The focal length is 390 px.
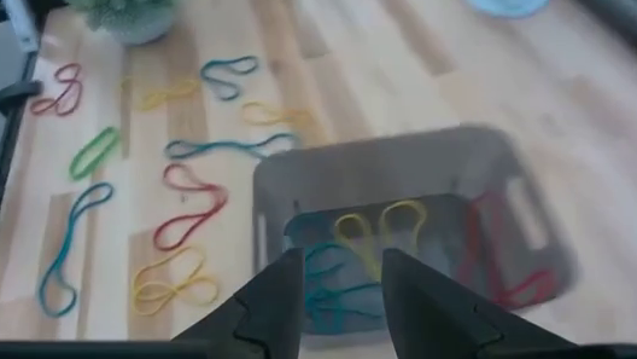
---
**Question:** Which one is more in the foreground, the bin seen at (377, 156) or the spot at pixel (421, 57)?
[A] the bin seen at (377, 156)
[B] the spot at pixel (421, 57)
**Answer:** [A]

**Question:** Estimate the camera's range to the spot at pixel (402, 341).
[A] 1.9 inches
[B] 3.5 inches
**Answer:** [B]

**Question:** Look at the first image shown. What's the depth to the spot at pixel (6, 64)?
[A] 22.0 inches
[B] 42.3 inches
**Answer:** [A]

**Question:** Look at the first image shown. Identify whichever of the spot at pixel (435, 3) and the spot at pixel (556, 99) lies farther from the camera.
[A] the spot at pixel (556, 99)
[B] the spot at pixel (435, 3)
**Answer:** [B]

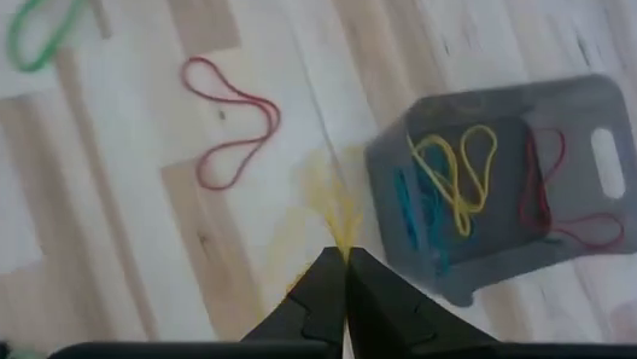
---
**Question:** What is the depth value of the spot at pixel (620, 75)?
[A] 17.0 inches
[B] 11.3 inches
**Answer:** [A]

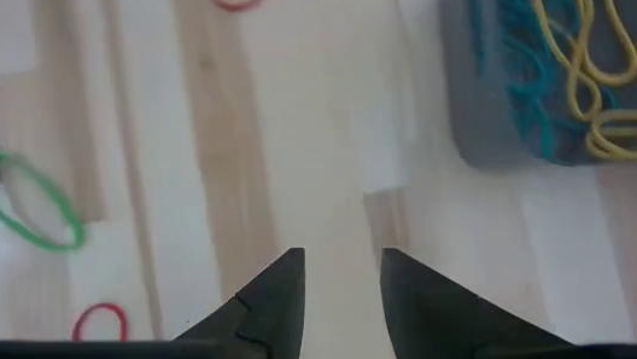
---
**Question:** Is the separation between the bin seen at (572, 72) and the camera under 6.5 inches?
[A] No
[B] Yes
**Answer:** [A]

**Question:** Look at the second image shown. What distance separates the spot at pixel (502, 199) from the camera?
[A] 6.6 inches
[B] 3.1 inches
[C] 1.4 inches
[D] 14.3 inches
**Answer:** [D]

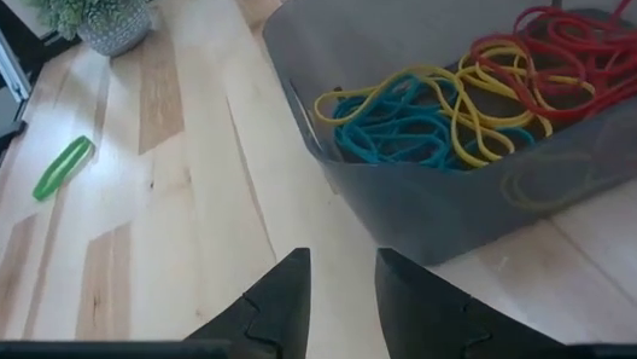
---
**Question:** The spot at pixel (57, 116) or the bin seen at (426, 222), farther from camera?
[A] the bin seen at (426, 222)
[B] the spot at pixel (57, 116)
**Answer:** [B]

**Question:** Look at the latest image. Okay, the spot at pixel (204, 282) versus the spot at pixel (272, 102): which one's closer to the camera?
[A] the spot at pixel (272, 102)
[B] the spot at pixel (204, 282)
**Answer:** [B]

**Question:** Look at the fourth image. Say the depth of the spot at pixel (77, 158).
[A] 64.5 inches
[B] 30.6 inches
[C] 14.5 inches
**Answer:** [C]

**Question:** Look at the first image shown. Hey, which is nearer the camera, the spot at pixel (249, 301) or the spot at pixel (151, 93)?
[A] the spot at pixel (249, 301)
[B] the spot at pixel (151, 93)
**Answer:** [A]

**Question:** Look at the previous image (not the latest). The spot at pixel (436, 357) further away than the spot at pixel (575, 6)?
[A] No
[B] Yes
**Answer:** [A]

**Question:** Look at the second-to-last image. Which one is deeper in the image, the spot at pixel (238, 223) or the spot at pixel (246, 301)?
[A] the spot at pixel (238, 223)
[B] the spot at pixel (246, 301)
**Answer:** [A]

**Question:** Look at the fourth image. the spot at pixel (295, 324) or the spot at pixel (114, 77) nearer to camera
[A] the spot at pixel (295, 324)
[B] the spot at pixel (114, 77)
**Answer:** [A]

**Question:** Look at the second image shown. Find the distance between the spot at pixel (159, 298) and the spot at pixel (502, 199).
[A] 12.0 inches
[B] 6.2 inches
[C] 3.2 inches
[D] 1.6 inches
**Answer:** [A]

